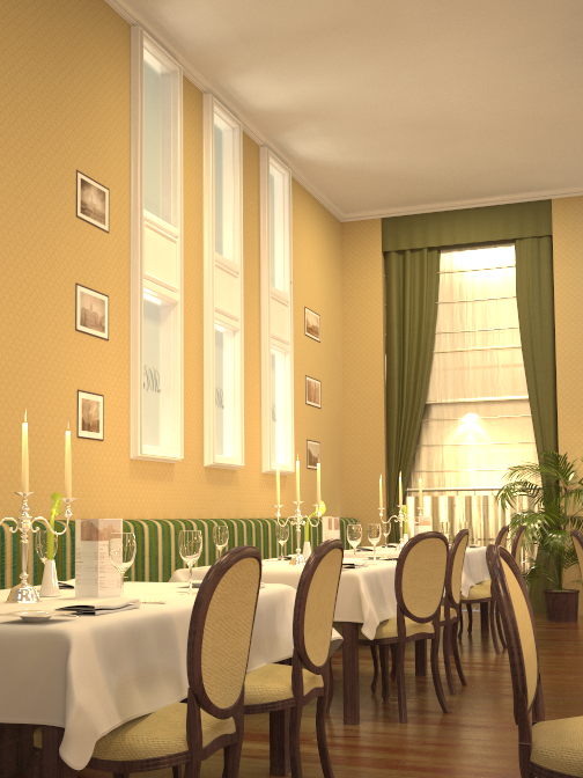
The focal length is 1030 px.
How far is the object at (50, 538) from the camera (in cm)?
370.6
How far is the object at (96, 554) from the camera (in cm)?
361.5
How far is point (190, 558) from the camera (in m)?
3.65
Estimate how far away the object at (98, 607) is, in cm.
305.1
